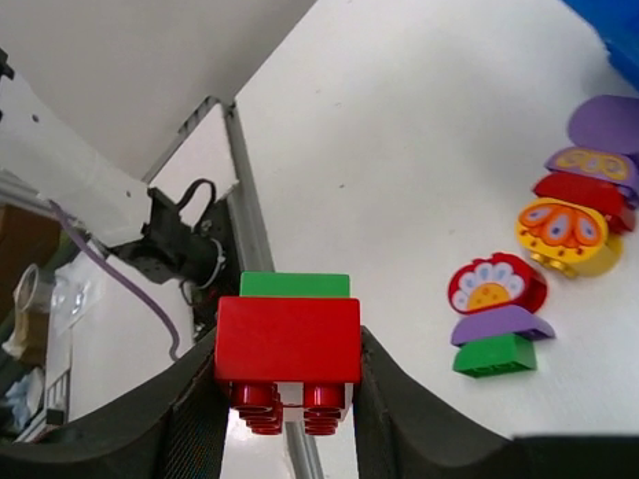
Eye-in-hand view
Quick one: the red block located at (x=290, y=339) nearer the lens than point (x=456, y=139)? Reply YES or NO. YES
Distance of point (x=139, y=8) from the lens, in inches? Roughly 30.1 in from the viewpoint.
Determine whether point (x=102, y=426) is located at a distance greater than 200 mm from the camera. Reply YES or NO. NO
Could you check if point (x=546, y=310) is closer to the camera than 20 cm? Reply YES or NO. NO
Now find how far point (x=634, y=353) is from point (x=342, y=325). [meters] Just about 0.285 m.
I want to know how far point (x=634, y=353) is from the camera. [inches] It's roughly 12.8 in from the lens.
